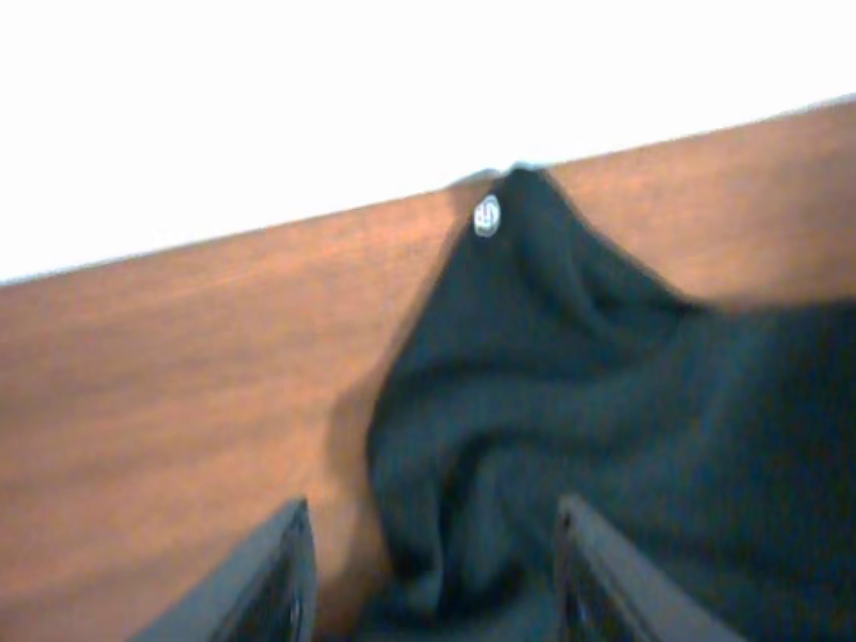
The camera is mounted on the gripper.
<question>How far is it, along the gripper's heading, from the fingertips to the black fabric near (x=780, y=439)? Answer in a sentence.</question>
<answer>The forward offset of the black fabric near (x=780, y=439) from the gripper's fingertips along the tool axis is 7.3 in.</answer>
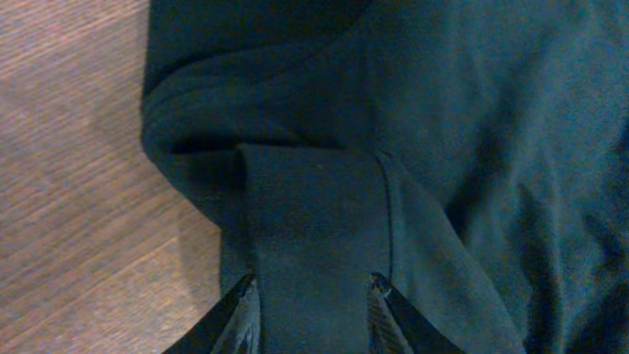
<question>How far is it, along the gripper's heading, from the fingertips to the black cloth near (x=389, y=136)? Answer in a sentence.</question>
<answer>The forward offset of the black cloth near (x=389, y=136) from the gripper's fingertips along the tool axis is 3.8 in.</answer>
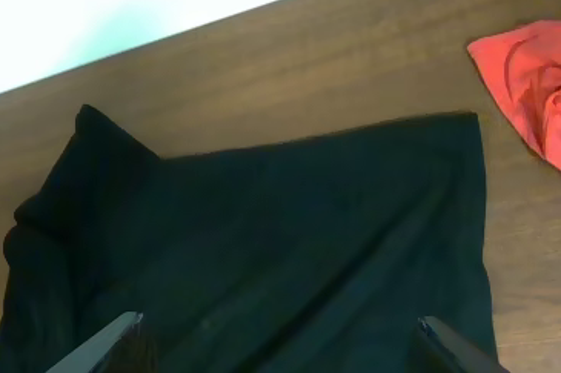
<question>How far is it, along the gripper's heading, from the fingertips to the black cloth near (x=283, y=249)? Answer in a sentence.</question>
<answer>The forward offset of the black cloth near (x=283, y=249) from the gripper's fingertips along the tool axis is 14.4 in.</answer>
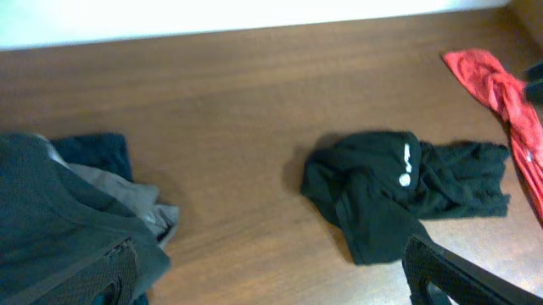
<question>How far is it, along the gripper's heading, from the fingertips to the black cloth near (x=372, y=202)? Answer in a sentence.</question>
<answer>The forward offset of the black cloth near (x=372, y=202) from the gripper's fingertips along the tool axis is 11.3 in.</answer>
